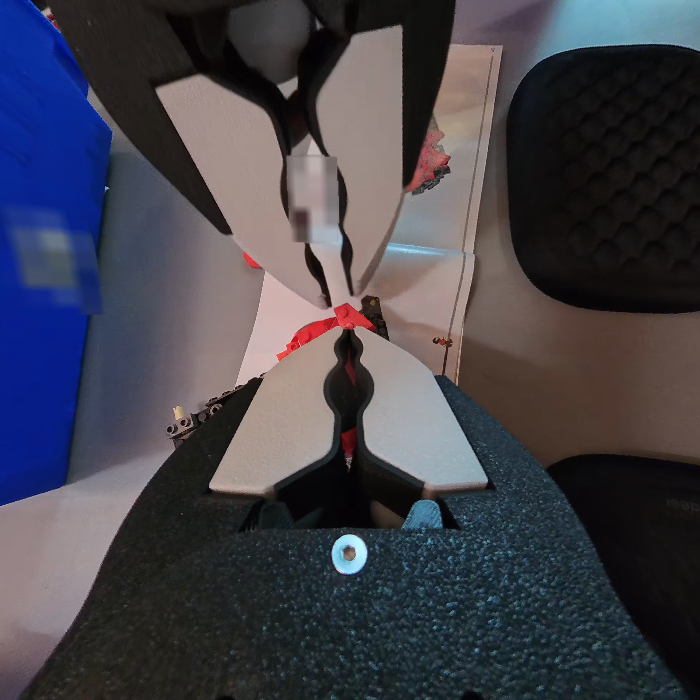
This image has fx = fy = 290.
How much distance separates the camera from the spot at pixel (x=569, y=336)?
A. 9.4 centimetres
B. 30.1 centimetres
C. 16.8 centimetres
C. 16.8 centimetres
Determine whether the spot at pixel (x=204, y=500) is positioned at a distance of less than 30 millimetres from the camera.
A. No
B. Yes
A. No
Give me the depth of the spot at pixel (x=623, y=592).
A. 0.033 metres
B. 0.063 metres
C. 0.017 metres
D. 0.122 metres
D. 0.122 metres
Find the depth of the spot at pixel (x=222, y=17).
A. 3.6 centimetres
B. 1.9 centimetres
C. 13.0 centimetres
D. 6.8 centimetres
D. 6.8 centimetres
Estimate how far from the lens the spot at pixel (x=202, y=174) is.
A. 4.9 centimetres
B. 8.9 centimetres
B. 8.9 centimetres
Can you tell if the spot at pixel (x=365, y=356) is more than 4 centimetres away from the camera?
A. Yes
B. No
A. Yes
